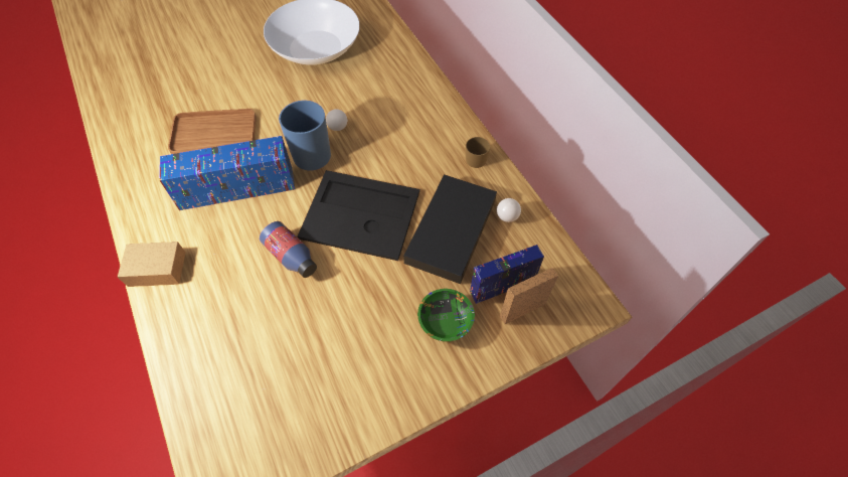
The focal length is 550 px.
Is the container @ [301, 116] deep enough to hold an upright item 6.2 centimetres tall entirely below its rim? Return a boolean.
true
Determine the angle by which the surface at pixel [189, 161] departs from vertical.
90 deg
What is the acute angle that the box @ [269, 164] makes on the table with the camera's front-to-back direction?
76 deg
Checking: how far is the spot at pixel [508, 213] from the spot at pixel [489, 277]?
16.8 centimetres
